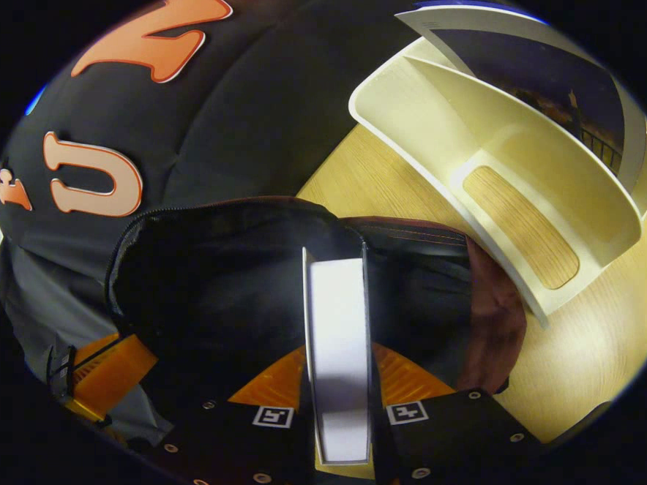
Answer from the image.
Looking at this photo, what's the depth of the book at [337, 355]?
Answer: around 11.4 cm
Find the real distance, not the image one, between pixel [294, 158] and the book at [337, 355].
Answer: around 45.3 cm
Where along the depth axis is pixel [289, 385], counting from the camera?
Answer: around 9.1 cm
Let me know whether pixel [219, 160] is farther from the camera than 100 cm. Write 1 for yes and 0 for no.
Answer: 0
Is pixel [164, 154] in excess of 50 cm from the lens? Write 1 for yes and 0 for no.
Answer: 0
